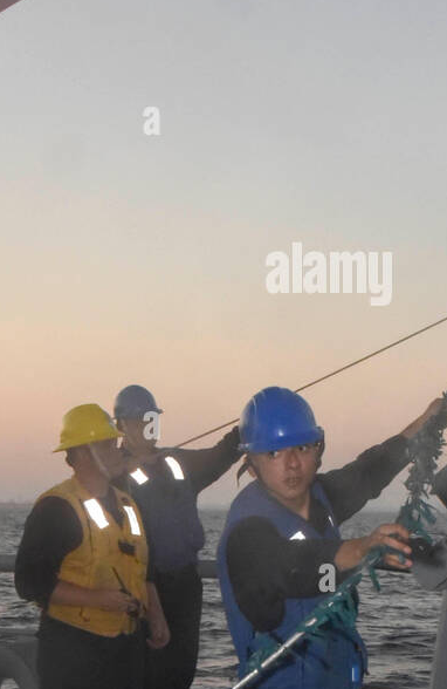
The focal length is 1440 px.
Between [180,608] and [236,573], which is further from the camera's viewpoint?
[180,608]

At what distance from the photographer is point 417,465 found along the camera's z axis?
4701mm

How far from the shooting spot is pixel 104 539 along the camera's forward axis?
5.53 metres

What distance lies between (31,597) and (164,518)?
1294 millimetres

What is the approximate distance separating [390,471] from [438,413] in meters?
0.28

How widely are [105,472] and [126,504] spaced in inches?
8.7

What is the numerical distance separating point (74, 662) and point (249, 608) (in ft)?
5.73

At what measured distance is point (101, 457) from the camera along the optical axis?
5.62 metres

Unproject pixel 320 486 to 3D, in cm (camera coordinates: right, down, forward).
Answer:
(31, 46, 461)

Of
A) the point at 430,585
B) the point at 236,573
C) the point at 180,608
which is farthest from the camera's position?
the point at 180,608

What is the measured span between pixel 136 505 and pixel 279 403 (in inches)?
79.4

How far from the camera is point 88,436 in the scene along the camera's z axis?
5.57 metres

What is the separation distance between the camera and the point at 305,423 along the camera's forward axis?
161 inches

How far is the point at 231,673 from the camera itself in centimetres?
460

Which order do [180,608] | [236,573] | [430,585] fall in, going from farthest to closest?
[180,608]
[430,585]
[236,573]

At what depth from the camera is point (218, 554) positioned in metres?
4.23

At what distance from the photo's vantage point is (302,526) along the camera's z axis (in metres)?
4.16

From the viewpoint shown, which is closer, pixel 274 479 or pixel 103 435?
pixel 274 479

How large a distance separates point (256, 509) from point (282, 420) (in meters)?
0.26

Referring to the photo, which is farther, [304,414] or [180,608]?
[180,608]

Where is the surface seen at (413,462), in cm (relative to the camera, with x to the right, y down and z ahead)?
(63, 39, 475)

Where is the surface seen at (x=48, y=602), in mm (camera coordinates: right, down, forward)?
(-661, 980, 5527)

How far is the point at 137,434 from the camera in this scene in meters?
6.67
